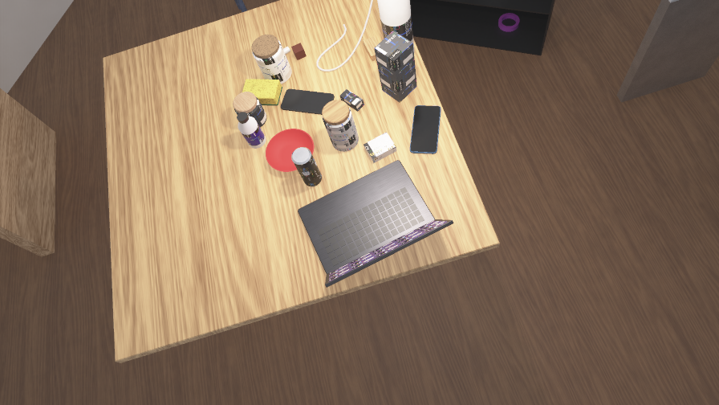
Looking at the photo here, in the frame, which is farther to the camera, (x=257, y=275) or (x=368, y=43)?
(x=368, y=43)

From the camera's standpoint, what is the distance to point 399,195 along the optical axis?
1.375 metres

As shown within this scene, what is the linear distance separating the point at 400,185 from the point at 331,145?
0.249 m

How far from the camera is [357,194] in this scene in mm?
1397

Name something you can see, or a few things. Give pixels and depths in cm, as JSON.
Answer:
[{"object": "sponge", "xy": [264, 90], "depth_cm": 156.9}, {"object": "phone", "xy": [306, 101], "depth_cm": 156.4}, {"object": "block", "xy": [370, 46], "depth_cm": 159.7}]

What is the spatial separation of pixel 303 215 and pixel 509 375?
44.16 inches

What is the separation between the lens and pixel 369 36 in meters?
1.645

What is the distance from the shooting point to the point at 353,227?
135.8 cm

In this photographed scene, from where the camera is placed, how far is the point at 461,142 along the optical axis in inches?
96.06

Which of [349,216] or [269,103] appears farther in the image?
[269,103]

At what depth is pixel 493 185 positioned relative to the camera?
2322 millimetres

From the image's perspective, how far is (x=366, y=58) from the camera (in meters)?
1.609

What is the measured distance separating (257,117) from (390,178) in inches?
17.36

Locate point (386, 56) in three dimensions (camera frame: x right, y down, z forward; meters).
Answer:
(0.071, -0.386, 1.365)

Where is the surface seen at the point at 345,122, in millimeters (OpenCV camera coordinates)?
(-37, -210, 1358)

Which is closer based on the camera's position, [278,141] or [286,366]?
[278,141]

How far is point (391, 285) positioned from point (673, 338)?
1087 mm

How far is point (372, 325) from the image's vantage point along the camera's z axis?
213.9 cm
